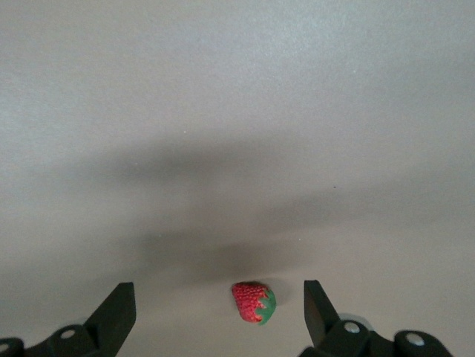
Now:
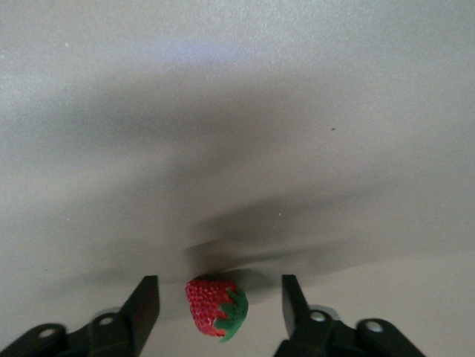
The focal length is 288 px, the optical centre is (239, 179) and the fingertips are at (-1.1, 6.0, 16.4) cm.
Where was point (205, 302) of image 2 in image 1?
[248, 297]
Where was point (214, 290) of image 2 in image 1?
[254, 289]
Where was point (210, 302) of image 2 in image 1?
[251, 297]
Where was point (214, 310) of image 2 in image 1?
[254, 303]
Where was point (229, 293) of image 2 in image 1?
[264, 291]
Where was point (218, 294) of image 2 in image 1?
[257, 292]
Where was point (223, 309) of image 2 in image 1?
[260, 302]
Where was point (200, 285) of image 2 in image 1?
[243, 286]
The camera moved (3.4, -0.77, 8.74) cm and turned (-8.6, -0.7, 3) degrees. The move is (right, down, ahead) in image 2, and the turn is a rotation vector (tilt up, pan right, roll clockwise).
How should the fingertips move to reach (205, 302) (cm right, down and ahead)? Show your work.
In image 1: (248, 297)
Lens distortion: small
Without the rotation = (248, 297) rotated by (8.6, 0.7, -3) degrees = (256, 248)
Shift in y = 248 - 302 = -54 px
Pixels from centre = 248 - 179 = 69 px
Depth = (focal length × move down - pixels from centre × move ahead) / shift = (288 × (-0.77) - 69 × 8.74) / (-54) = (-221.76 - 603.06) / (-54) = -824.82 / (-54) = 15.3 cm
Right of the camera = (x - centre x) × depth / focal length = (205 - 239) × 15.3 / 288 = -1.8 cm
Down from the camera = (y - centre y) × depth / focal length = (302 - 179) × 15.3 / 288 = 6.5 cm
Offset = (right, down, depth) - fingertips = (-1.8, 6.5, 15.3) - (-1.1, 6.0, 16.4) = (-0.7, 0.5, -1.1) cm
Would the fingertips close on that exact spot? yes
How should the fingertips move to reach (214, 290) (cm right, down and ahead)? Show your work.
In image 1: (254, 289)
Lens distortion: small
Without the rotation = (254, 289) rotated by (8.6, 0.7, -3) degrees = (261, 241)
Shift in y = 241 - 290 = -49 px
Pixels from centre = 241 - 179 = 62 px
Depth = (focal length × move down - pixels from centre × move ahead) / shift = (288 × (-0.77) - 62 × 8.74) / (-49) = (-221.76 - 541.88) / (-49) = -763.64 / (-49) = 15.6 cm
Right of the camera = (x - centre x) × depth / focal length = (214 - 239) × 15.6 / 288 = -1.4 cm
Down from the camera = (y - centre y) × depth / focal length = (290 - 179) × 15.6 / 288 = 6.0 cm
Offset = (right, down, depth) - fingertips = (-1.4, 6.0, 15.6) - (-1.1, 6.0, 16.4) = (-0.3, 0.0, -0.8) cm
Would the fingertips close on that exact spot? yes
